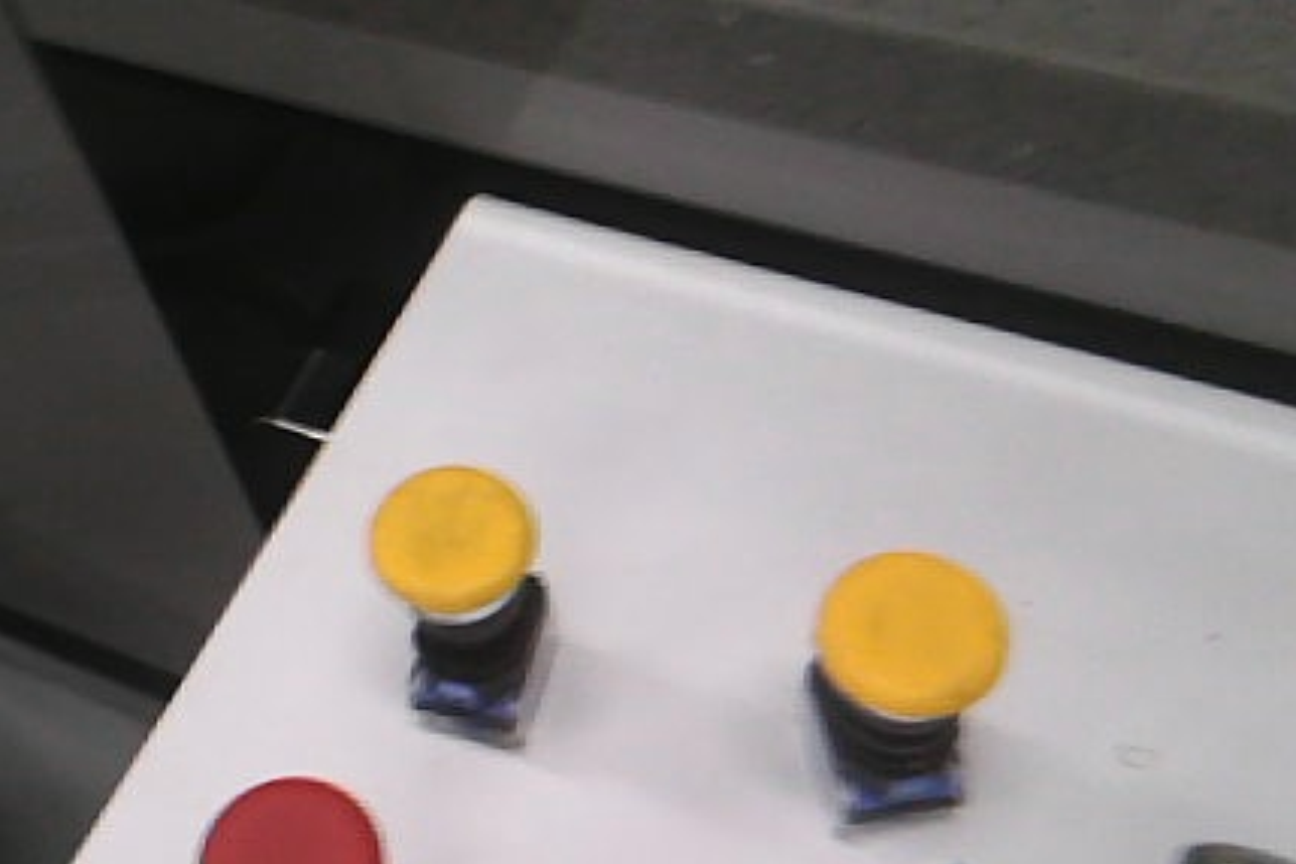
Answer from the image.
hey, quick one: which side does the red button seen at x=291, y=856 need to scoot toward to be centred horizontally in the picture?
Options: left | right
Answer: right
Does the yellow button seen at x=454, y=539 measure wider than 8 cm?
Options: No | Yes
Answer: No
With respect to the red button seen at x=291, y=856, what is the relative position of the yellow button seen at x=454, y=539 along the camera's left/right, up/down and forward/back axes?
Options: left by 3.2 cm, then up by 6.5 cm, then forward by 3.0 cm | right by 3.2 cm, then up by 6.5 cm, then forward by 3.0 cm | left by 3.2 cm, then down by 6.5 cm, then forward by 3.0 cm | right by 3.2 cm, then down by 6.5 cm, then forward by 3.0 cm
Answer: right by 3.2 cm, then up by 6.5 cm, then forward by 3.0 cm
